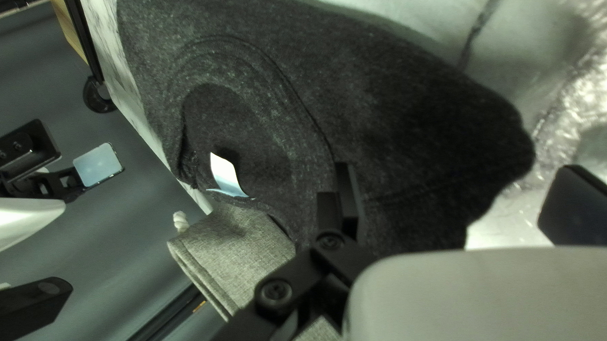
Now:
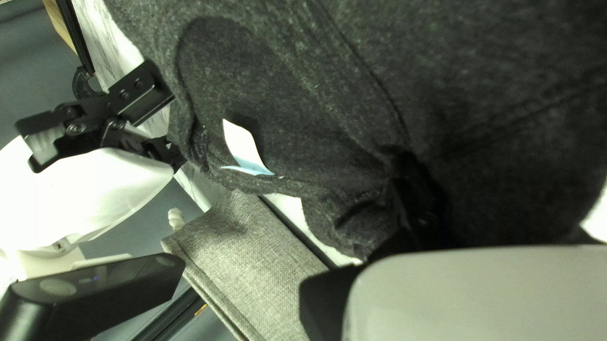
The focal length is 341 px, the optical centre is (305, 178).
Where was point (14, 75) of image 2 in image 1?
[26, 82]
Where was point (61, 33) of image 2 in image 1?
[72, 43]
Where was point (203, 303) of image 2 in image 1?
[202, 300]
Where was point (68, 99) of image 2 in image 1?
[77, 105]
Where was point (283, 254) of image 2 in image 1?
[278, 255]
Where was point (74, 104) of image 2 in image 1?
moved
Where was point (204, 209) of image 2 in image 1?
[206, 212]
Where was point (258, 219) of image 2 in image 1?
[256, 223]
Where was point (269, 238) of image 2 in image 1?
[266, 241]
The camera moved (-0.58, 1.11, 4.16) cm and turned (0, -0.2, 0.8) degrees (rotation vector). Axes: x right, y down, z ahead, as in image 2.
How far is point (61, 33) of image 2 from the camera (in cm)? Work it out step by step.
Match in image 1: (72, 43)
Lens distortion: small
Corrected for the turn = (72, 43) rotated by (0, 0.2, -0.8) degrees = (72, 47)
Parallax in y = 47 − 33 = 14 px
Pixels from centre = 47 − 178 = -131 px
Depth = (focal length × move down − pixels from centre × move ahead) ÷ parallax = (341 × 1.11 − (-131) × 4.16) ÷ 14 = (378.51 − (-544.96)) ÷ 14 = 923.47 ÷ 14 = 66.0 cm
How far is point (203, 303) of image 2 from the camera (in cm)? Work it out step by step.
Match in image 1: (202, 300)
Lens distortion: small
Corrected for the turn = (202, 300) rotated by (0, 0.2, -0.8) degrees = (205, 301)
Parallax in x = 205 − 203 = 2 px, too small to triangulate
Depth ≈ 66.0 cm
